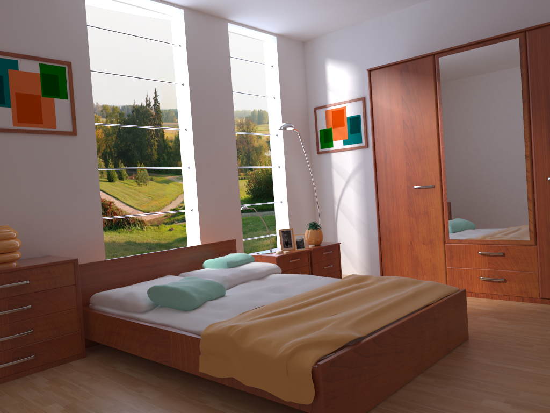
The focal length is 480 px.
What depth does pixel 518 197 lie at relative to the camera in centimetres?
352

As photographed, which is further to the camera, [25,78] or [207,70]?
[207,70]

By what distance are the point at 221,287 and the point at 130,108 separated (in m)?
3.73

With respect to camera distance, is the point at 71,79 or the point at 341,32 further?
the point at 341,32

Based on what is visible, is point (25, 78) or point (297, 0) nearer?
point (25, 78)

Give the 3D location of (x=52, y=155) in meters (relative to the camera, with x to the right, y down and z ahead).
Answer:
(-1.52, -0.35, 3.25)

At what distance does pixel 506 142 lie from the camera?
355cm

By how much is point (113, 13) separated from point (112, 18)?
0.06 m

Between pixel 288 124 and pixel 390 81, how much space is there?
985mm

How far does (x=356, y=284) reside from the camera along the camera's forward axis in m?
2.98

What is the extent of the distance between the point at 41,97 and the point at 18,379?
5.87ft

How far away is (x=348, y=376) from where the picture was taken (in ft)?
6.21

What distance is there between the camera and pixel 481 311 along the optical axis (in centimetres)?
338

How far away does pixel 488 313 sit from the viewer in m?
3.33

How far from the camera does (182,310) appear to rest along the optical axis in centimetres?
271

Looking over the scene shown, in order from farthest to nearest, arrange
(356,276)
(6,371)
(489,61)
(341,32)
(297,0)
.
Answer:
(341,32) → (297,0) → (489,61) → (356,276) → (6,371)

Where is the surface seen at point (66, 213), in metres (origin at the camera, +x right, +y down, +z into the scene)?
(-1.45, 0.05, 3.31)

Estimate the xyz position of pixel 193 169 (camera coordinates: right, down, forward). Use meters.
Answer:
(-0.72, -0.33, 4.17)

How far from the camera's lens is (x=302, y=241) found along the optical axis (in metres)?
4.14

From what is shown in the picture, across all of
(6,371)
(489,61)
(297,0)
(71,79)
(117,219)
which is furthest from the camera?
(117,219)

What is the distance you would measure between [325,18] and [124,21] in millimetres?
2755

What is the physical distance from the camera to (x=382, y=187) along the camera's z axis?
14.0 feet

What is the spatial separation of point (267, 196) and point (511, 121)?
13.0 ft
